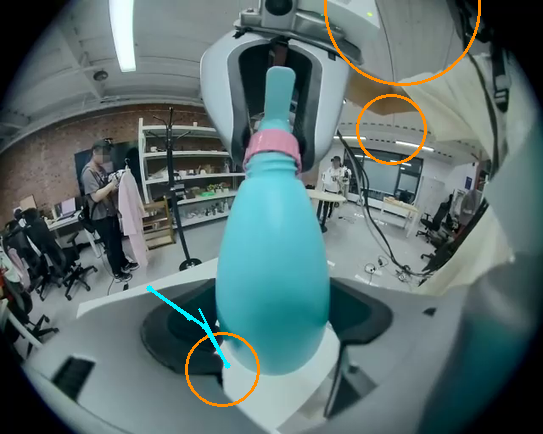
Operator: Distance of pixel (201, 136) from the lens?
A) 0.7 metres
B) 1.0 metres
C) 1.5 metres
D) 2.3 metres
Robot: D
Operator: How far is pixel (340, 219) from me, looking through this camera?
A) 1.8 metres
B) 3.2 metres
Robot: B
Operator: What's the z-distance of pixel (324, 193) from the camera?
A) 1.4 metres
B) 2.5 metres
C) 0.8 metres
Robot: B
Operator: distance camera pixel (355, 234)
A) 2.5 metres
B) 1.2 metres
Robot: A
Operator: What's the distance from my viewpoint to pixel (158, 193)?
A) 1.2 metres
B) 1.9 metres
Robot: B
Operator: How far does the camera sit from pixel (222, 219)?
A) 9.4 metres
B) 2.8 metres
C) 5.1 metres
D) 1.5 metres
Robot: B
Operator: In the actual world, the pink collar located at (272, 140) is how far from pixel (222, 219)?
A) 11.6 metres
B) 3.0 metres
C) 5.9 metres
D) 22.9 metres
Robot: B
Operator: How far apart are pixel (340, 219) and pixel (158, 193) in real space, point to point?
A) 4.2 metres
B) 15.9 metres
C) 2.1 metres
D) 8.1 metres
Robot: A
